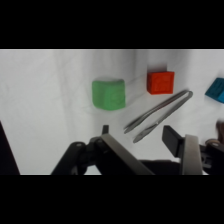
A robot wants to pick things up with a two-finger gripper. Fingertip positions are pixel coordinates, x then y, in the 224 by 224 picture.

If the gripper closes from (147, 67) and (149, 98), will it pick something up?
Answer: Yes

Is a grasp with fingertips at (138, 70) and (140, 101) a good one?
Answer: No

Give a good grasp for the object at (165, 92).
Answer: [[152, 69], [162, 95]]

